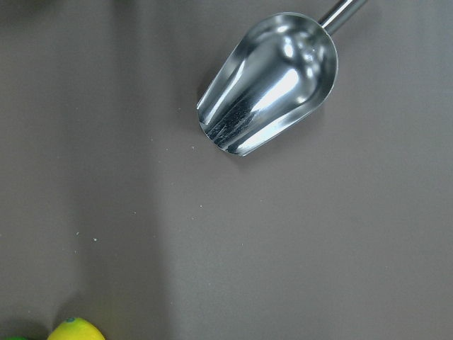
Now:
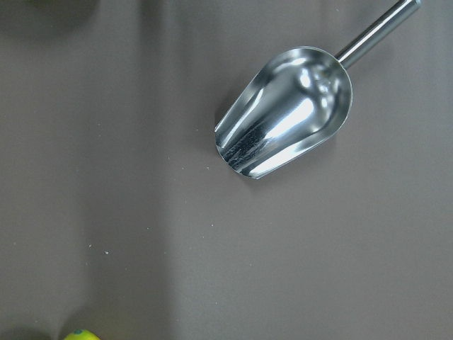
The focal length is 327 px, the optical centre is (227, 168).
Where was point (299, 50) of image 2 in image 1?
[280, 17]
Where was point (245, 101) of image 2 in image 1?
[227, 75]
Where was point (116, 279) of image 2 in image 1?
[106, 265]
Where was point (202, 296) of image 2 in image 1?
[195, 277]
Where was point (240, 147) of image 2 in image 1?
[225, 124]
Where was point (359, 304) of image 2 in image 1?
[355, 277]
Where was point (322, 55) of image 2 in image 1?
[305, 21]
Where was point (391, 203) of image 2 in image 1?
[383, 173]
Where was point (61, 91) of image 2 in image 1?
[34, 74]
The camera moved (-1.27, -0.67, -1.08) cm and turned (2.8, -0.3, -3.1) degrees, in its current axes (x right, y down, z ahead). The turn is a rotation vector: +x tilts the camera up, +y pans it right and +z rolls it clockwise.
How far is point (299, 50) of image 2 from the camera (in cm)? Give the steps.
In image 1: (280, 17)
Lens distortion: small
With the camera's turn undone = (280, 17) rotated by (-2.8, 0.3, 3.1) degrees = (288, 39)
Parallax in x = 288 - 299 = -11 px
Pixels from centre = 288 - 227 = 61 px
Depth = (focal length * move right - pixels from centre * move ahead) / parallax = (327 * (-1.27) - 61 * (-1.08)) / (-11) = (-415.29 - (-65.88)) / (-11) = -349.41 / (-11) = 31.8 cm
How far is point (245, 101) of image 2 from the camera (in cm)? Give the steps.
In image 1: (227, 75)
Lens distortion: small
With the camera's turn undone = (227, 75) rotated by (-2.8, 0.3, 3.1) degrees = (233, 92)
Parallax in x = 233 - 245 = -12 px
Pixels from centre = 233 - 227 = 6 px
Depth = (focal length * move right - pixels from centre * move ahead) / parallax = (327 * (-1.27) - 6 * (-1.08)) / (-12) = (-415.29 - (-6.48)) / (-12) = -408.81 / (-12) = 34.1 cm
